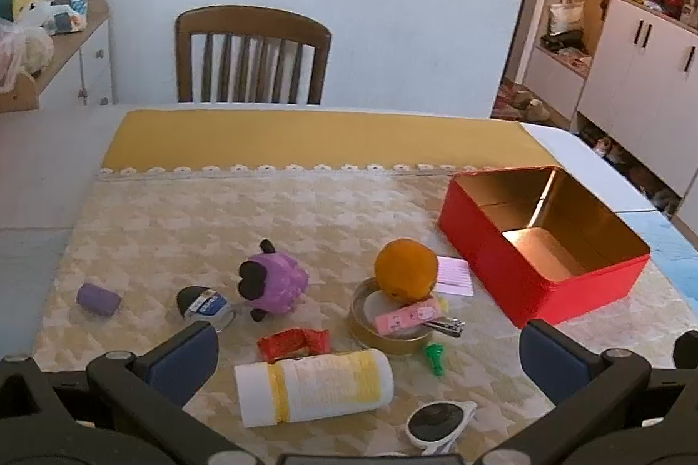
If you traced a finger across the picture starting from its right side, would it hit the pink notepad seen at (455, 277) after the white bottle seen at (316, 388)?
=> No.
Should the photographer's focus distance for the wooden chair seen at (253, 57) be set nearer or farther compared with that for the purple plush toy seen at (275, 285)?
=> Farther.
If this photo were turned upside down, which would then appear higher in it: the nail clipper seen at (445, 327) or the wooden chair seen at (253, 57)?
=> The nail clipper.
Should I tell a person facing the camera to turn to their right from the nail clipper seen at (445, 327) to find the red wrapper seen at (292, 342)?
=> Yes.
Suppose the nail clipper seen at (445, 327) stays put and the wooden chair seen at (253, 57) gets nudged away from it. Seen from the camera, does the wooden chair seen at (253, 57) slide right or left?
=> Left.
